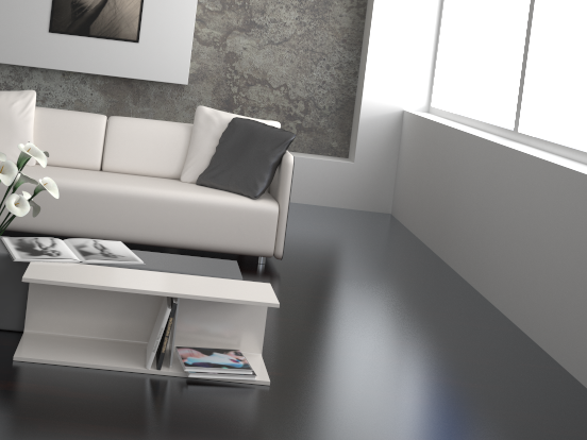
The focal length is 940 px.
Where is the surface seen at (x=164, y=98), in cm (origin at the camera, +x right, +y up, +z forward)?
(-109, 102, 787)

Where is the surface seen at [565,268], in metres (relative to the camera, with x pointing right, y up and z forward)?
(1.23, -0.21, 4.53)

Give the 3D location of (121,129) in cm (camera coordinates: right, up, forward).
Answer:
(-108, 56, 585)

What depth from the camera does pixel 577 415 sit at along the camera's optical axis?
391 cm

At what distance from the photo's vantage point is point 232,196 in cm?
547

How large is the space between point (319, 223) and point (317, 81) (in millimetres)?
1487

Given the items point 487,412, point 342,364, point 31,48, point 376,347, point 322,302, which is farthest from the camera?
point 31,48

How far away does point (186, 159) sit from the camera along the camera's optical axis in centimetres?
586

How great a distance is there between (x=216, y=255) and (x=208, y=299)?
6.75ft

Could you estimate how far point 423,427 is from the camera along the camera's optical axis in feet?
11.6

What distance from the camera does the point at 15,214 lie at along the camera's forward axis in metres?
3.31

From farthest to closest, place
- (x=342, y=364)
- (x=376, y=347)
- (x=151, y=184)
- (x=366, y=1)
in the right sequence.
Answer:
(x=366, y=1), (x=151, y=184), (x=376, y=347), (x=342, y=364)

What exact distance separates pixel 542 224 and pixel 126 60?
3.95 m

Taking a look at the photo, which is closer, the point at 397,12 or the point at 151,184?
the point at 151,184

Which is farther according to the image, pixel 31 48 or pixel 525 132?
pixel 31 48

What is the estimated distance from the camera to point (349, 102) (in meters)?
8.06

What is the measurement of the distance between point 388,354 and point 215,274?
0.89m

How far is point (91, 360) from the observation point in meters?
3.61

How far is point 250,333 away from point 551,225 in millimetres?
1662

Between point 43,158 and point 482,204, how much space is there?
303 centimetres

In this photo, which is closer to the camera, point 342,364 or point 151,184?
point 342,364

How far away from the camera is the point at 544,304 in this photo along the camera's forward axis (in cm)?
473

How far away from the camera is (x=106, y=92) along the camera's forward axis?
25.6 feet
